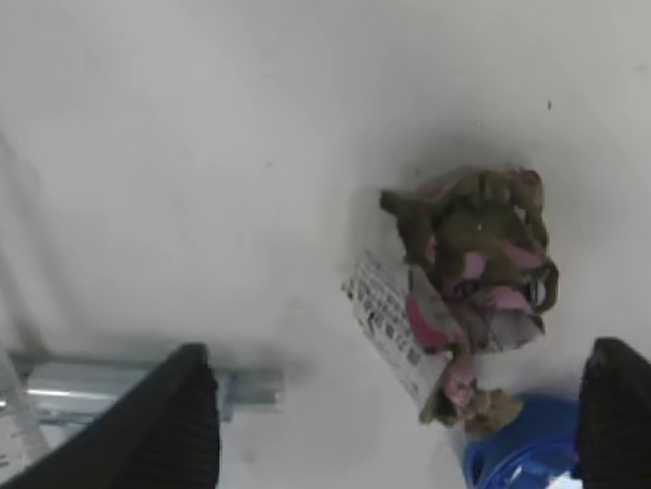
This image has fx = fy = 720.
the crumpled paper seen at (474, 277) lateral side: right
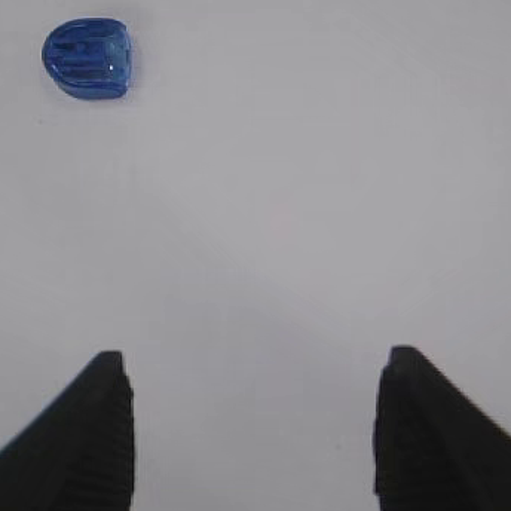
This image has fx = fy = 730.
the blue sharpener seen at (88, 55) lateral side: left
